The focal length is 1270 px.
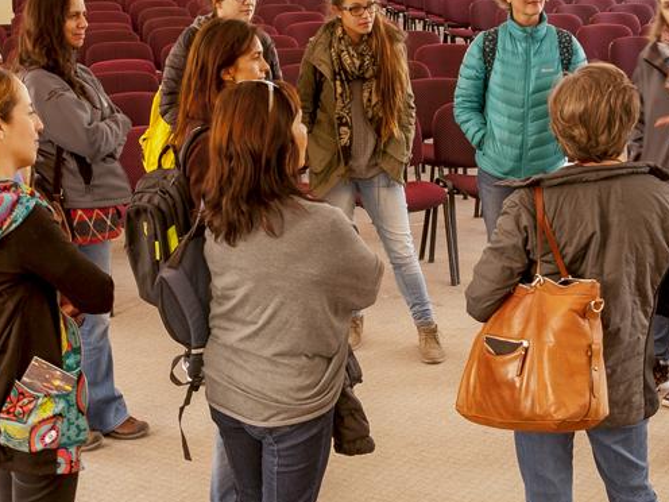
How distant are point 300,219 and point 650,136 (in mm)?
2126

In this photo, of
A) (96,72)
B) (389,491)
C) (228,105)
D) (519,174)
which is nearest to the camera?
(228,105)

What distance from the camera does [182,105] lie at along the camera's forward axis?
145 inches

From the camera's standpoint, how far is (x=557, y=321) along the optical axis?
271cm

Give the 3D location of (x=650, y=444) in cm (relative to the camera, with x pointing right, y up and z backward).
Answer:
(110, -67, -441)

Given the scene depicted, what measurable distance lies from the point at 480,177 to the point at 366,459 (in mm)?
1355

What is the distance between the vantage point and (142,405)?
16.1ft

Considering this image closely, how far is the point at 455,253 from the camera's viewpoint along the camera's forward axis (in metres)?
6.38

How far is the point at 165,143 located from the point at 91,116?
1.68 ft

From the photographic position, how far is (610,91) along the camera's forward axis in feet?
8.93

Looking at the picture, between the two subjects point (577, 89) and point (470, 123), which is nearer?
point (577, 89)

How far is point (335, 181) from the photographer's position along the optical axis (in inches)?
194

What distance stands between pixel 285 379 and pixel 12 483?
641 millimetres

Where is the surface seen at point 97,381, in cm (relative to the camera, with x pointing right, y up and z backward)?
(-82, -45, -445)

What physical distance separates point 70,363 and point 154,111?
209cm

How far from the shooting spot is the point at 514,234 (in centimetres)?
276

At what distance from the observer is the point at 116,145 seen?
420 centimetres

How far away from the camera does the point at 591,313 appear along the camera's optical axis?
2.70 metres

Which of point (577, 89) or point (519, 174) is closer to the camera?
point (577, 89)

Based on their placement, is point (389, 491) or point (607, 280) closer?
point (607, 280)

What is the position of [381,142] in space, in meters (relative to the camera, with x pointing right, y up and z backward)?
(0.18, 0.42, -4.93)

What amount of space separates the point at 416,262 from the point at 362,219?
8.11ft

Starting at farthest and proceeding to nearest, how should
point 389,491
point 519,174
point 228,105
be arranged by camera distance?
point 519,174 > point 389,491 > point 228,105
